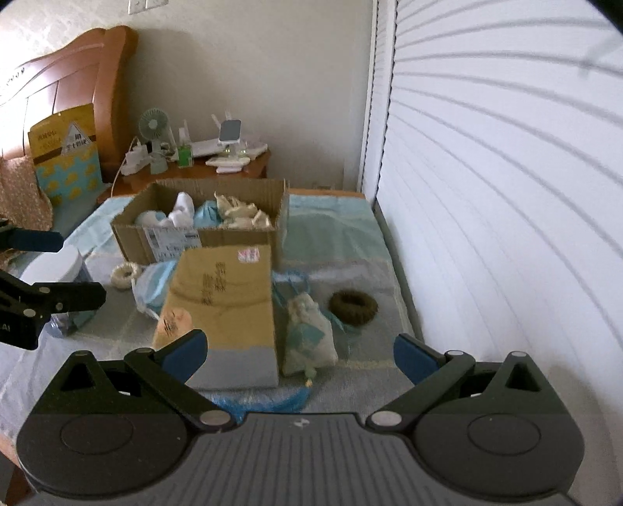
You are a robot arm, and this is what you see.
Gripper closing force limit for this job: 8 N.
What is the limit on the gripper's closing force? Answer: The gripper's closing force limit is 8 N.
In this picture, how far from the camera is point x=248, y=408? Give it in centimeters. Number only. Answer: 21.4
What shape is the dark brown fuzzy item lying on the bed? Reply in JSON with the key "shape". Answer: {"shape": "ring"}
Can you measure the spot at x=273, y=401 to the louvred wardrobe door at x=506, y=195? Give it in centimeters. Number only. Answer: 23.5
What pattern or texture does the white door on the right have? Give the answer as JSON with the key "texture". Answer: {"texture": "horizontal slats"}
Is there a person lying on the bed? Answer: No, nobody is there.
What's the z-distance of the small cloth pouch at x=310, y=335 from the camera? Give it in centimeters. Number only. Answer: 24.8
